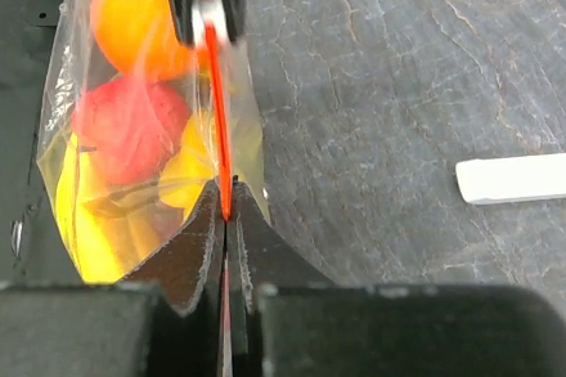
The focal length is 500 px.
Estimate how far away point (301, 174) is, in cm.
38.3
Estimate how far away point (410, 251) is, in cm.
35.9
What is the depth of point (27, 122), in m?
0.402
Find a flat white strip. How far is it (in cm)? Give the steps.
Location: (552, 178)
Endpoints: (551, 154), (554, 198)
Size in the image = √((554 - 551)² + (198 - 154)²) = 44 px
Actual size ≈ 3.2 cm
Depth = focal length × actual size / size in the image = 500 × 3.2 / 44 = 36.4 cm
